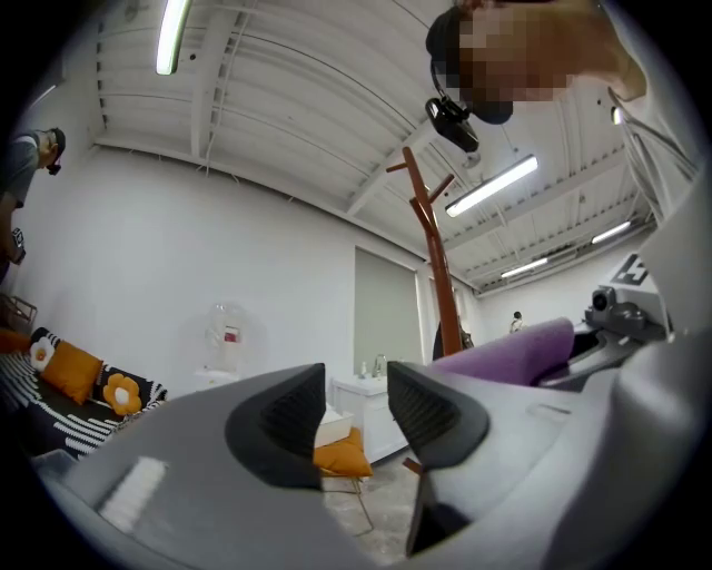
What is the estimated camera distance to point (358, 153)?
1.445 m

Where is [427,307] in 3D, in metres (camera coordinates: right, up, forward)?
(1.170, -0.420, 2.755)

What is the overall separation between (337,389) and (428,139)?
2.333 metres

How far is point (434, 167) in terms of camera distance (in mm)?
1535

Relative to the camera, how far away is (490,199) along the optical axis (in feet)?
6.040

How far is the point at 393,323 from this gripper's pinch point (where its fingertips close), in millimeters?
2223

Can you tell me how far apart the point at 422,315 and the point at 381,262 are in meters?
1.179

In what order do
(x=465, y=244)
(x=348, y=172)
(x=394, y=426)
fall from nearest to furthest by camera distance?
1. (x=394, y=426)
2. (x=348, y=172)
3. (x=465, y=244)

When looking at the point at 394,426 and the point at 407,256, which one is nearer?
the point at 394,426

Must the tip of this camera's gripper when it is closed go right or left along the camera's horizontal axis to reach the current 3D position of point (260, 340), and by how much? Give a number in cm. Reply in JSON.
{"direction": "left", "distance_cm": 80.2}

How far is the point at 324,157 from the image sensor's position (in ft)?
4.846

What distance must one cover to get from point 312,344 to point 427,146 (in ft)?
7.281

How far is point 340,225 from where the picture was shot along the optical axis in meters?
2.156

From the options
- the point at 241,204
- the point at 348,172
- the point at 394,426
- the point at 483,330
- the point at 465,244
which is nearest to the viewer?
the point at 394,426

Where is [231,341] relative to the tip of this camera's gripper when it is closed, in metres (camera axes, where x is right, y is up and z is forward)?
(-0.848, -0.327, 0.805)

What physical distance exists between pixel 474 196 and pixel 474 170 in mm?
335

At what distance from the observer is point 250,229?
1.409 meters

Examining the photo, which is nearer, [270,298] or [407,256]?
[270,298]

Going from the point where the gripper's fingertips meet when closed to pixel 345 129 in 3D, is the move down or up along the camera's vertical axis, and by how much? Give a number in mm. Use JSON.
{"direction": "up", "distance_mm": 1467}

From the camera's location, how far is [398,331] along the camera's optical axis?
7.380 ft

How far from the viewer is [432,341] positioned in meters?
2.528

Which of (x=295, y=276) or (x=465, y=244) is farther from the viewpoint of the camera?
(x=465, y=244)

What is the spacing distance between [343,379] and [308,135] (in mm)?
2381

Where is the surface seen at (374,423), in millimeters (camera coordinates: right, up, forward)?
(110, -1059, 1047)

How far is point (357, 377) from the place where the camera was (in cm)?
160.3

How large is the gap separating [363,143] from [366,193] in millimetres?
520

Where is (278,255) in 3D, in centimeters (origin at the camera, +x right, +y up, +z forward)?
(-78.3, 27.1, 151.6)
